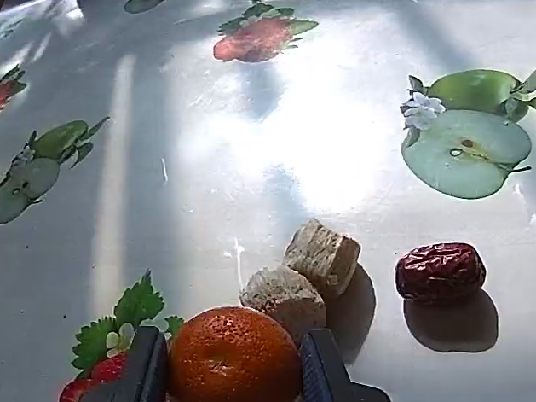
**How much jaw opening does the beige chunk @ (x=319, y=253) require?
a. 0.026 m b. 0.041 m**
a

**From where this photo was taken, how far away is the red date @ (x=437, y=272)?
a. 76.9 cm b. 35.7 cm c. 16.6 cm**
c

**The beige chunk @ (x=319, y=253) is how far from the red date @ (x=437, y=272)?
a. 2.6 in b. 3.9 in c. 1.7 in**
c

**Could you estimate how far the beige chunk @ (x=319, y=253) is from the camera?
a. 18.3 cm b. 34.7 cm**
a

